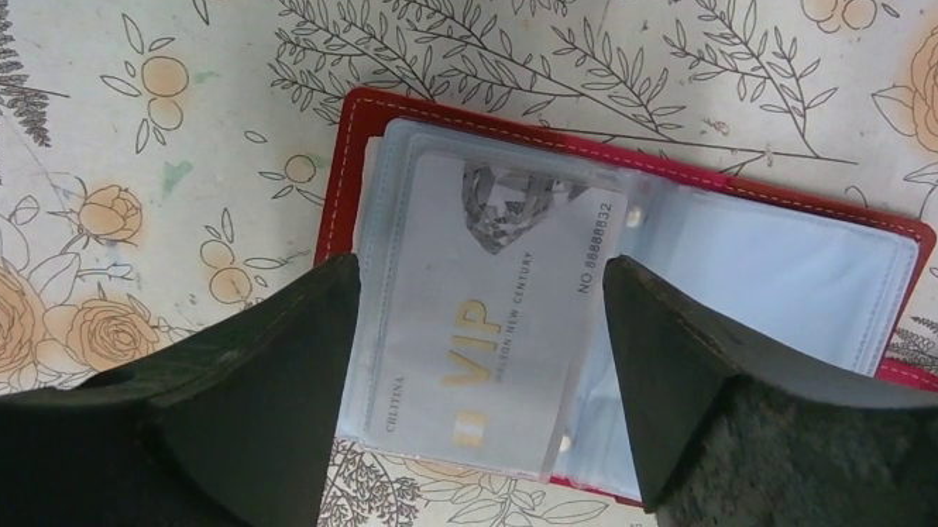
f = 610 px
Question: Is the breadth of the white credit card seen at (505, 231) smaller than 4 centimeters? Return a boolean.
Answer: false

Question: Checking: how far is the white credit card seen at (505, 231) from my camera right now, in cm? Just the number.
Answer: 16

